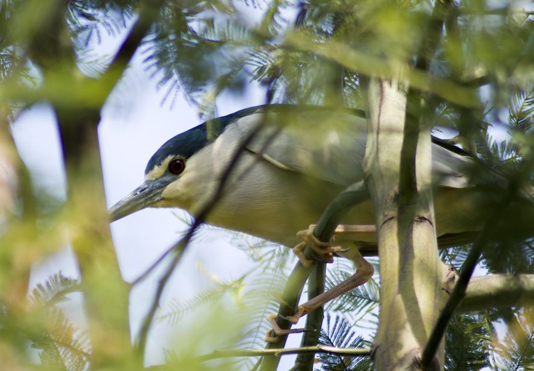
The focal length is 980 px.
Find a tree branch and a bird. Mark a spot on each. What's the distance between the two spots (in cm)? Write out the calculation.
Tree branch: at (302, 271), depth ≈ 102.1 cm
Bird: at (292, 176), depth ≈ 120.6 cm
Gap across the image ≈ 10.1 cm
Depth gap = 120.6 - 102.1 = 18.5 cm
Straight-line distance = sqrt(gap across the image^2 + depth gap^2) = sqrt(10.1^2 + 18.5^2) = 21.1 cm
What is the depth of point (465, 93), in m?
0.669
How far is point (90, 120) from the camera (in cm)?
84.4
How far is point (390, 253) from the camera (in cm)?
86.6
